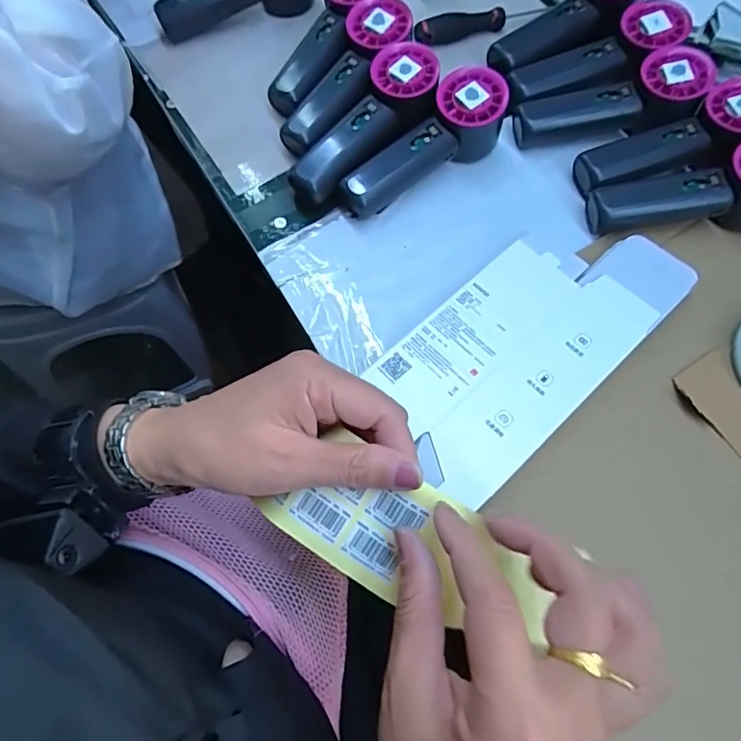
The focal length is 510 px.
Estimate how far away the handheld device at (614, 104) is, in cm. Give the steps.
Edges: (513, 131), (715, 69)
Actual span ≈ 18.4 cm
Apparent span = √((715 − 513)² + (131 − 69)²) = 211 px
Distance = focal length × actual span ÷ apparent span = 510 × 18.4 ÷ 211 = 44.5 cm
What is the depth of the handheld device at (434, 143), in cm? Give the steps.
Edges: (500, 74), (358, 218)
Actual span ≈ 17.0 cm
Apparent span = √((500 − 358)² + (218 − 74)²) = 202 px
Distance = focal length × actual span ÷ apparent span = 510 × 17.0 ÷ 202 = 42.9 cm
